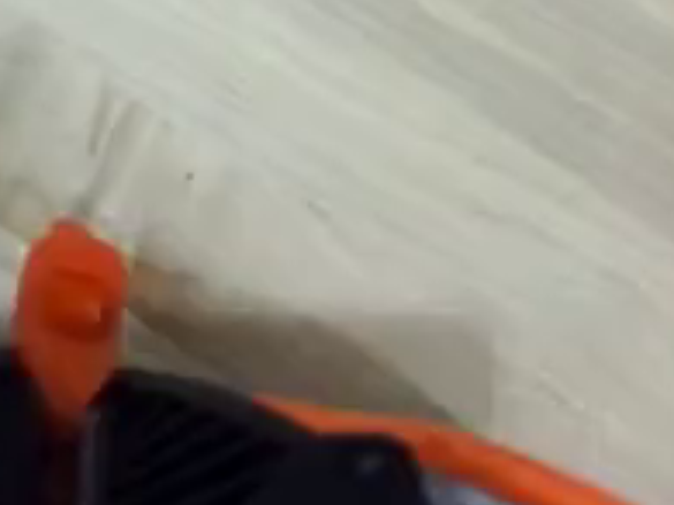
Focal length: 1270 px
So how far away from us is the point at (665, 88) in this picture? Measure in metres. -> 0.345 m
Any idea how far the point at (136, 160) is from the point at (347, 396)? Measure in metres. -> 0.077 m
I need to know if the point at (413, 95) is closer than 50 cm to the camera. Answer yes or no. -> Yes
